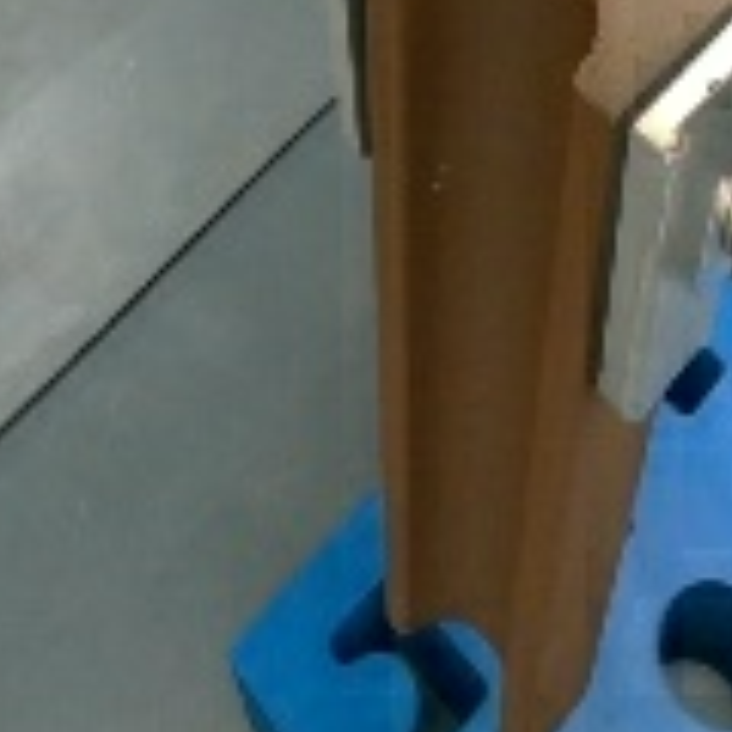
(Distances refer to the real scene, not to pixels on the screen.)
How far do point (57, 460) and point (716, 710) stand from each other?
11.44 inches

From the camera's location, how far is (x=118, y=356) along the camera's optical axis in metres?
0.461

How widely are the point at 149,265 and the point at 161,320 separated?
2.2 centimetres

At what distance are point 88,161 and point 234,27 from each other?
0.094 meters

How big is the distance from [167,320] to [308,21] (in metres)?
0.150

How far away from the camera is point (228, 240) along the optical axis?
49.1 cm

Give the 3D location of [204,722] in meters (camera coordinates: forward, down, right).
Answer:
(0.372, 0.103, -0.062)

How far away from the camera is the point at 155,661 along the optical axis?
1.267 feet

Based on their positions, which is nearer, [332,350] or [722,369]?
[722,369]

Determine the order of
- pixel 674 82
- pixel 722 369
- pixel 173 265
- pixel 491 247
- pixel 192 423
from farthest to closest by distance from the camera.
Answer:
pixel 173 265 > pixel 192 423 > pixel 722 369 > pixel 491 247 > pixel 674 82

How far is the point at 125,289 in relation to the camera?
471mm

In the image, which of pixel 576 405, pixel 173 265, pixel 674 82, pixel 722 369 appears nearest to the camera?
pixel 674 82

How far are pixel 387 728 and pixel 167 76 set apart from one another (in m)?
0.283

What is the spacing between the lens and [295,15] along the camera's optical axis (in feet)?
1.712

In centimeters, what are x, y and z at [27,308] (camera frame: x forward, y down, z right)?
(44.9, -1.9, -15.2)

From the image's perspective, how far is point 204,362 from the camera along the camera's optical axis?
0.455 meters

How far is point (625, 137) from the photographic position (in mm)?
106

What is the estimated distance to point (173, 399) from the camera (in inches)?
17.58

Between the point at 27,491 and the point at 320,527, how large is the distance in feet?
0.424

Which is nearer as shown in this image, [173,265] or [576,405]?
[576,405]

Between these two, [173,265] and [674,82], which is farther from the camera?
[173,265]

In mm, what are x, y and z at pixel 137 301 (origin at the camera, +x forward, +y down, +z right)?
(477, -23, -109)

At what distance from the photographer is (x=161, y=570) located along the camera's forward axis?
405 mm
